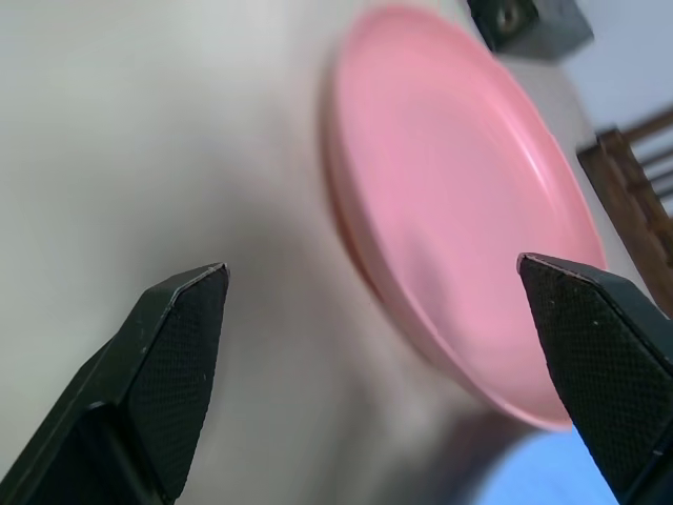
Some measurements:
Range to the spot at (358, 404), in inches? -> 5.1in.
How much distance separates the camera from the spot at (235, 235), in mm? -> 125mm.
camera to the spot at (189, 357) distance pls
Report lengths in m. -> 0.075m.
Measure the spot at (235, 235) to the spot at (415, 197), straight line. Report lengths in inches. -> 3.7in.
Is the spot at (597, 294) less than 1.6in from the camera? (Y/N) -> N.
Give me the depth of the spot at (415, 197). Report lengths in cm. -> 18.7cm.
